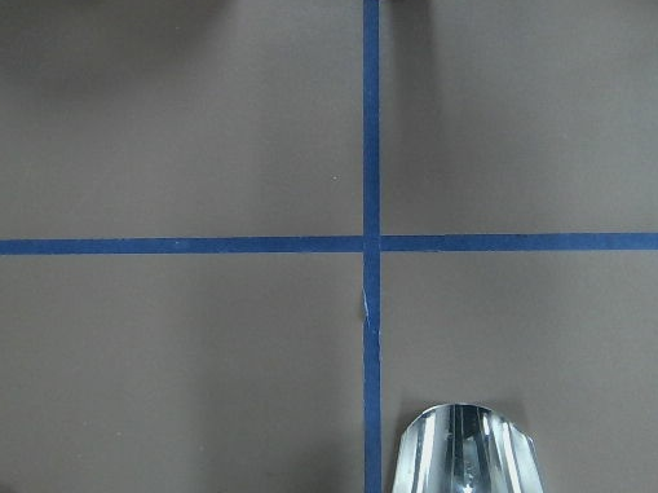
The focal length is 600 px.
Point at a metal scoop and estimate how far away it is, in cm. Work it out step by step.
Location: (467, 485)
Opposite edges: (396, 474), (538, 474)
Apparent size = 538 - 396 = 142 px
Actual size ~ 7.7 cm
Distance = focal length * actual size / apparent size = 600 * 7.7 / 142 = 32.5 cm
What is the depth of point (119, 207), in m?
0.388
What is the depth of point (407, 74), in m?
0.372
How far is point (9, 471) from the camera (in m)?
0.382
